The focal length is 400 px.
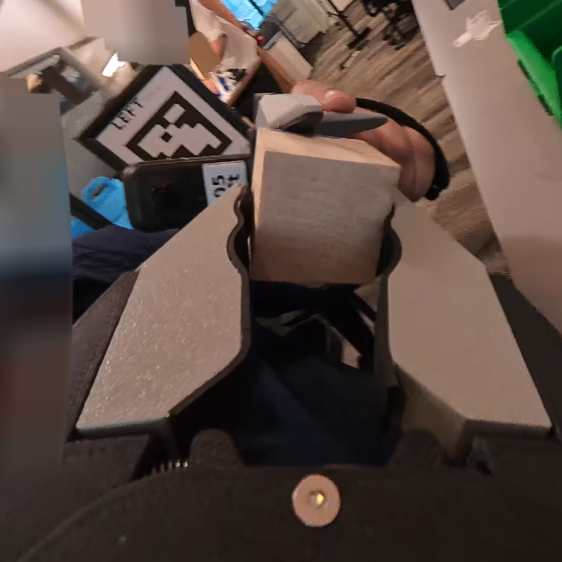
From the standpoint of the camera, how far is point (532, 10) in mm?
335

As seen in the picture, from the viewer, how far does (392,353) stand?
0.244 feet

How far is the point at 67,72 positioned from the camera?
4.59 m

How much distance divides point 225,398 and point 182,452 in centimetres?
1.0

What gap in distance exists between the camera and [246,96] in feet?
7.94

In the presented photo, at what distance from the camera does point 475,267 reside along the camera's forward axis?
91mm

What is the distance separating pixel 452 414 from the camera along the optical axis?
65 millimetres

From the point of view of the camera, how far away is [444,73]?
541 millimetres

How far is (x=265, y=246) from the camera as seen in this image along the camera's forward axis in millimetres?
120

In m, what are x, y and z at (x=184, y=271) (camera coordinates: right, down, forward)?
(-0.022, -0.003, 0.095)

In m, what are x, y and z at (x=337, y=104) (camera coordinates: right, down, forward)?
(0.028, -0.086, 0.184)

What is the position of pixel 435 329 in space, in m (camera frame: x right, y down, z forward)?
(0.030, 0.009, 0.078)

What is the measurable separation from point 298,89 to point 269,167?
262mm

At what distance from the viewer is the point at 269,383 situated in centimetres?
40.4
